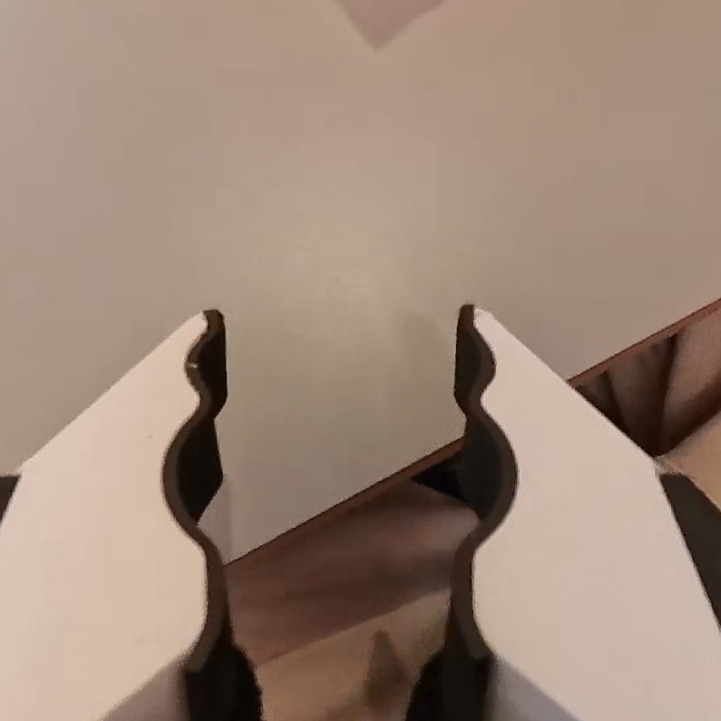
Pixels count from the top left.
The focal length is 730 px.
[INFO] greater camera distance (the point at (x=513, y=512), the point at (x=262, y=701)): The point at (x=262, y=701)
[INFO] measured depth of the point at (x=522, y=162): 229 millimetres
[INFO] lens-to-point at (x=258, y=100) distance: 229 millimetres
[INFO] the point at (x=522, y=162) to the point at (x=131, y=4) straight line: 133 millimetres
